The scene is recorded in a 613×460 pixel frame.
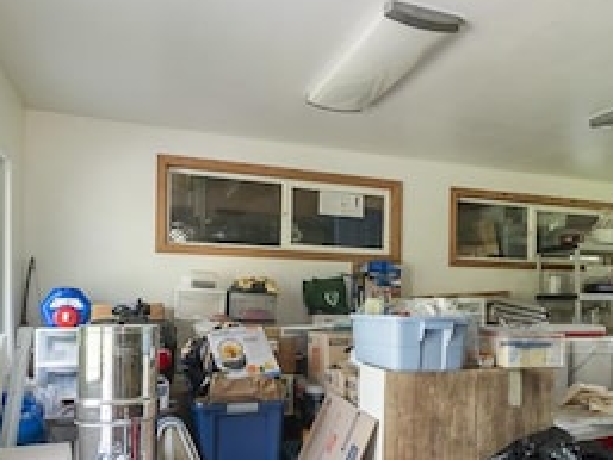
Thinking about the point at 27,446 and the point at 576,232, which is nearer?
the point at 27,446

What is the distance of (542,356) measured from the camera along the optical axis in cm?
233

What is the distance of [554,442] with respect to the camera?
1982mm

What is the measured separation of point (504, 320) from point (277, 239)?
1817mm

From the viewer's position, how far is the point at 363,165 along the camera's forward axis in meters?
4.75

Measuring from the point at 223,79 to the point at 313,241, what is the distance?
159 centimetres

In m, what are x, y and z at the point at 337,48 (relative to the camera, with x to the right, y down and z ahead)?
(0.19, -0.83, 2.85)

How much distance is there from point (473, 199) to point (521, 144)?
862 millimetres

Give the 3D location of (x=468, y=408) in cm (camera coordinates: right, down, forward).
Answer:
(69, 75, 224)

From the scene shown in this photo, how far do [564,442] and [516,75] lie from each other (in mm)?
1895

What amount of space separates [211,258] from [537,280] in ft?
9.55

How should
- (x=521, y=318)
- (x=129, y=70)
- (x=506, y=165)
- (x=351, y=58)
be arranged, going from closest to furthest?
(x=351, y=58) < (x=129, y=70) < (x=521, y=318) < (x=506, y=165)

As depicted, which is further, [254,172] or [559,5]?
[254,172]

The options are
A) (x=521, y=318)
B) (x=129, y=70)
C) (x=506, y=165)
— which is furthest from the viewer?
(x=506, y=165)

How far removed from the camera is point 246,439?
2.87m

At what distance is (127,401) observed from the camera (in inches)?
89.6

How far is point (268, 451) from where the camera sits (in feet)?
9.46

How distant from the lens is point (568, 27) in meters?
2.41

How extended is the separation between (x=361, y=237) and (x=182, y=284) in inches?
55.7

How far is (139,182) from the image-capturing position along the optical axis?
14.2 feet

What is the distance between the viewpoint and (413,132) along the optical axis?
409 centimetres

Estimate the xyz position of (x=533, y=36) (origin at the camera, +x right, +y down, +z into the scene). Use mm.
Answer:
(1032, -853, 2529)

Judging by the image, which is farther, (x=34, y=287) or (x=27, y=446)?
(x=34, y=287)
